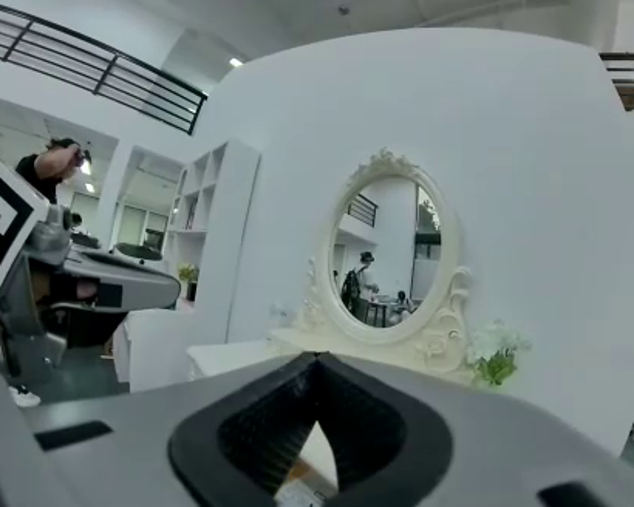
Query: Can you tell how far point (238,265) is from the camera? Reply in plain English.
Result: 1.50 m.
Query: Checking: how far is point (187,113) from my camera right now? Reply in plain English.
Result: Looks like 3.22 m.
Query: Say how far point (238,265) is from point (297,209). Reply in plain English.
Result: Just about 0.59 m.
Query: Can you tell me whether point (184,98) or point (455,108) is closer to the camera? Reply in plain English.
Result: Looks like point (455,108).
Query: Range to point (528,260)? Reply in plain English.
Result: I'd estimate 0.54 m.
